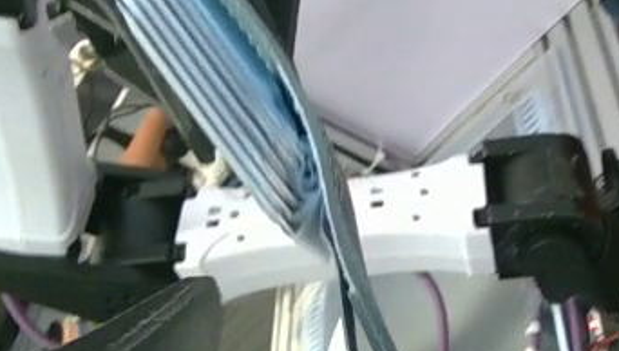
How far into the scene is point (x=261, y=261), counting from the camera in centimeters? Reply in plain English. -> It's 48.1 centimeters away.
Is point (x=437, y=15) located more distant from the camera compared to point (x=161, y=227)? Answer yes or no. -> Yes.
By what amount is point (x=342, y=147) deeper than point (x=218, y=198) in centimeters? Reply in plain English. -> Approximately 35.3 centimeters.
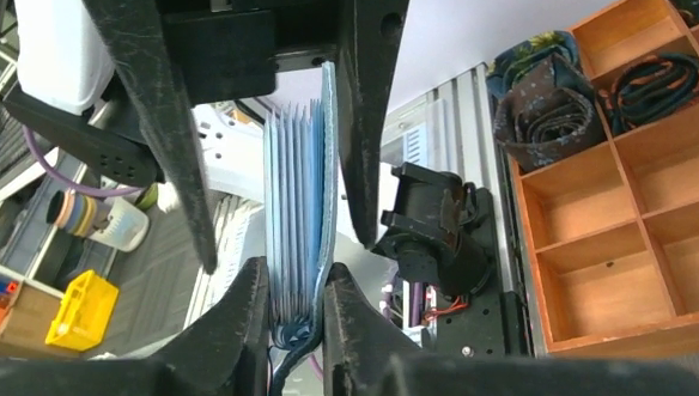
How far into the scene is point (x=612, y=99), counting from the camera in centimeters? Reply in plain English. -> It's 48.2 centimeters away.
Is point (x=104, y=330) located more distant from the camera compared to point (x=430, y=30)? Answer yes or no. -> Yes.
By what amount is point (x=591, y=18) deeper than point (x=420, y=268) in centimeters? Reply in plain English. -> Approximately 9.3 centimeters.
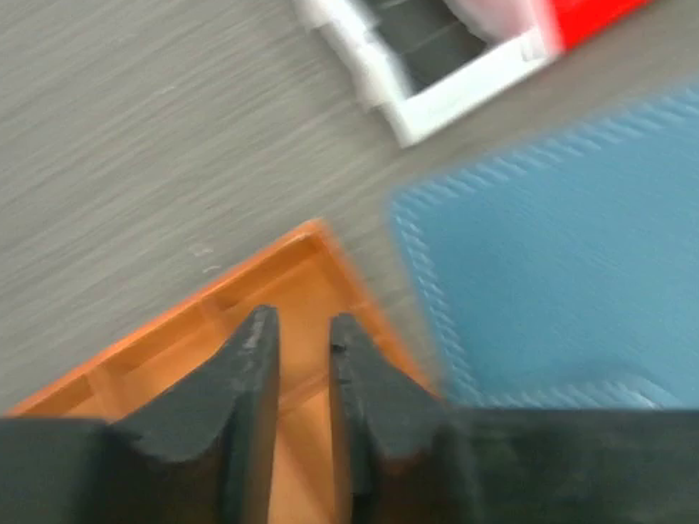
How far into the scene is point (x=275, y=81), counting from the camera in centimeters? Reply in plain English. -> It's 48.5 centimeters away.
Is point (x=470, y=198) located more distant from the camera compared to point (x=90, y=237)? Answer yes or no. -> No.
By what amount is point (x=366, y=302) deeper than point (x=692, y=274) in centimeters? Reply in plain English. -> Approximately 27.4 centimeters.
